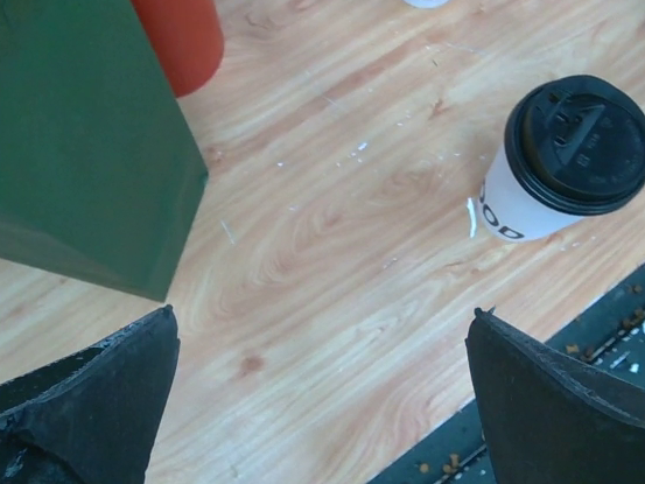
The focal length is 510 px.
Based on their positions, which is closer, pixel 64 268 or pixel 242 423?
pixel 64 268

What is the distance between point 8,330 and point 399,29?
1.338 feet

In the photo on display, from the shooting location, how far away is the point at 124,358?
0.349ft

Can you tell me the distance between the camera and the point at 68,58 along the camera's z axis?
0.194 m

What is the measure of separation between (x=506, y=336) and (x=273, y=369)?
273 millimetres

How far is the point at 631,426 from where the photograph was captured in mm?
70

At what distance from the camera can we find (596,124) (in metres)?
0.301

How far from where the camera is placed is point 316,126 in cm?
42.9

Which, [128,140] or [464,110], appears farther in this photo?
[464,110]

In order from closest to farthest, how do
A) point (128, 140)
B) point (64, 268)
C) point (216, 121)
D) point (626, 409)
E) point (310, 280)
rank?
point (626, 409), point (128, 140), point (64, 268), point (310, 280), point (216, 121)

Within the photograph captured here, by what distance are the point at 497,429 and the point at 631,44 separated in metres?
0.474

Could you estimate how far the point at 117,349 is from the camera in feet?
0.343

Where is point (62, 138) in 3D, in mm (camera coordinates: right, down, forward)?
(-105, -42, 205)

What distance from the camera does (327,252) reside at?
397 millimetres

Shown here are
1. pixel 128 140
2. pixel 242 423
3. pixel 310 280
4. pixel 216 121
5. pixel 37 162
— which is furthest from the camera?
pixel 216 121

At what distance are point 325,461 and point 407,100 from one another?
299 mm

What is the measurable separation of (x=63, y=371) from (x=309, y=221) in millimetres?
315

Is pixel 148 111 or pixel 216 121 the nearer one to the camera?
pixel 148 111

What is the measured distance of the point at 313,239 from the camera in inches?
15.73

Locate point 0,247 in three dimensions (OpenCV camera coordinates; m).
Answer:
(-0.200, 0.004, 0.313)

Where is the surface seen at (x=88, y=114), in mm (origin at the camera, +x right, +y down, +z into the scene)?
(-101, -55, 218)

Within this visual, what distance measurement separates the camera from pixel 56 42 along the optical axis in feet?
0.608

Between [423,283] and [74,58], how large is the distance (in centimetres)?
28.1
